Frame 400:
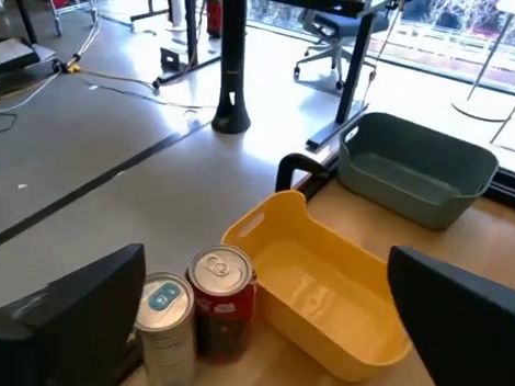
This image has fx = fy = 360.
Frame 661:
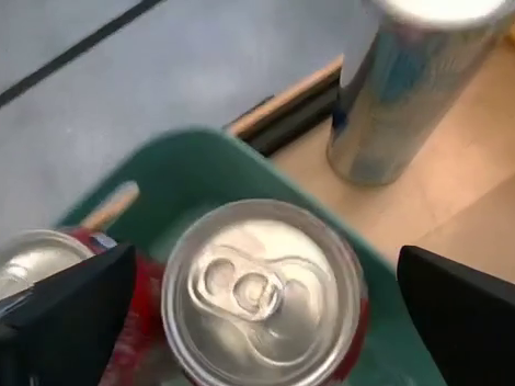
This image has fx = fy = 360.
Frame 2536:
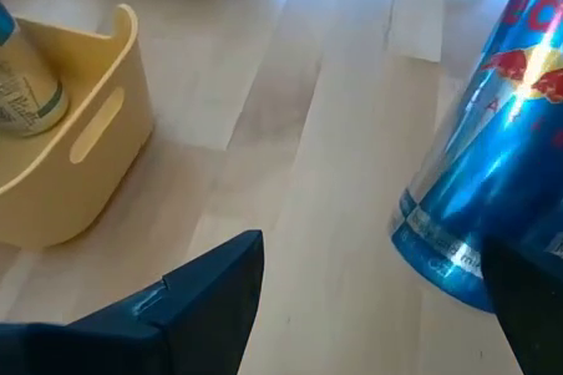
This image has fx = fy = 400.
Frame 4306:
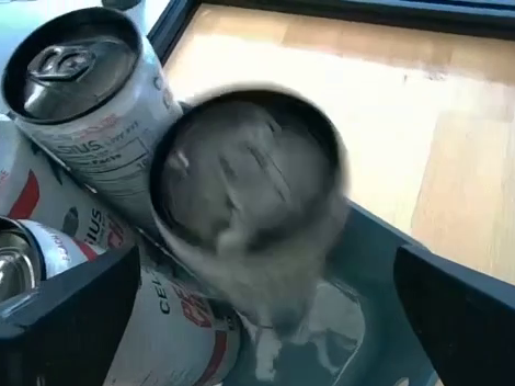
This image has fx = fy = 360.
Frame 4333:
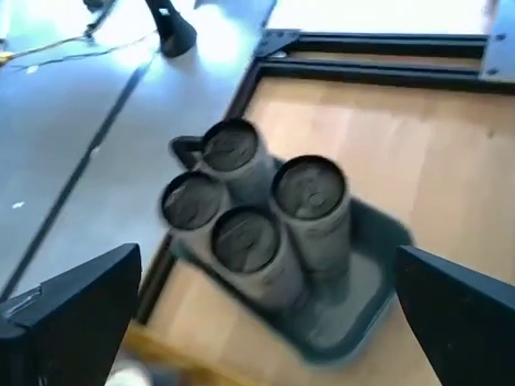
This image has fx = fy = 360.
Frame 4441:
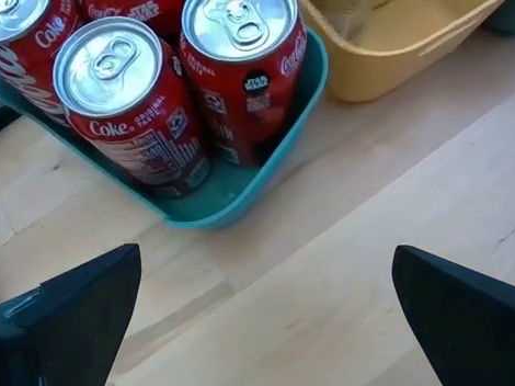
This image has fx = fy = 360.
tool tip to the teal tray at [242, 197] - 0.079 meters
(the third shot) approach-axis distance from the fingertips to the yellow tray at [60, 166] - 0.086 meters
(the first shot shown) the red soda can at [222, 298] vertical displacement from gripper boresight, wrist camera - Down 0.118 meters
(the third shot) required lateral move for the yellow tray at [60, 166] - Left
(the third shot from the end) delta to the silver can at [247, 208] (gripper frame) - Left 0.003 meters / up 0.018 meters / back 0.002 meters
